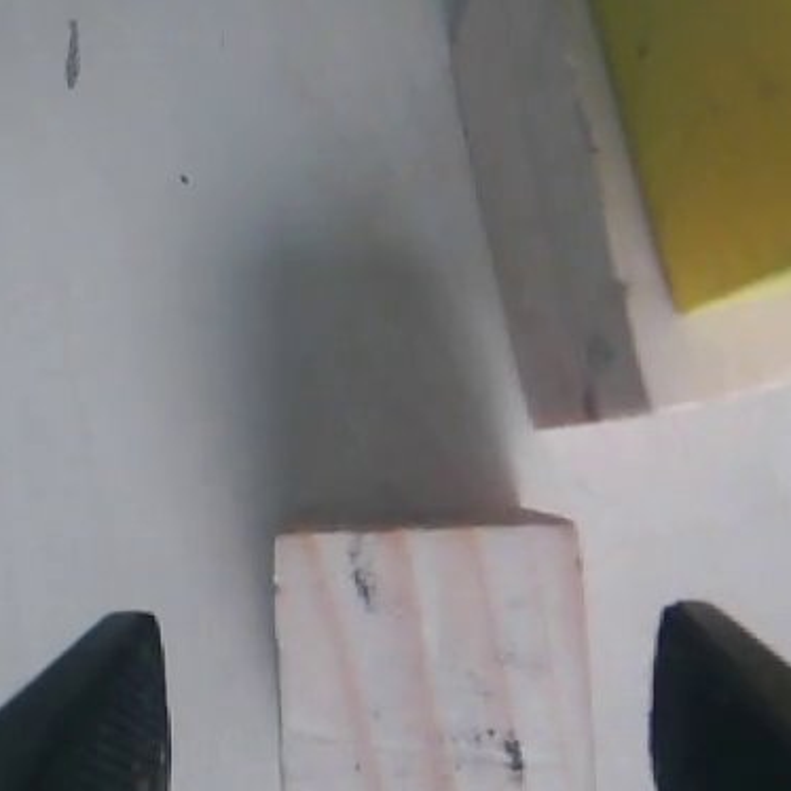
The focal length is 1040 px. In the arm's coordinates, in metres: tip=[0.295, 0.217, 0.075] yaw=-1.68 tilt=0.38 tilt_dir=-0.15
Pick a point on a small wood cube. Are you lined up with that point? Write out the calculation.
Small wood cube: at (436, 732)
Where the gripper would land: (400, 625)
Offset right in the image ≈ 0.006 m
Offset up in the image ≈ -0.015 m
Image right, in the arm's axes = (cos(yaw), sin(yaw)) = (cos(-1.68), sin(-1.68)) = (-0.109, -0.994)
Image up, in the arm's axes = (-sin(yaw), cos(yaw)) = (0.994, -0.109)
Move = offset right × image right + offset up × image up = 0.006 × (-0.109, -0.994) + (-0.015) × (0.994, -0.109) = (-0.016, -0.004) m
Target = tip + move = (0.295, 0.217) + (-0.016, -0.004) = (0.279, 0.213) m
Distance to move = √((-0.016)² + (-0.004)²) = 0.016 m
Lined up (within 0.02 m)? 0.016 < 0.02, so yes
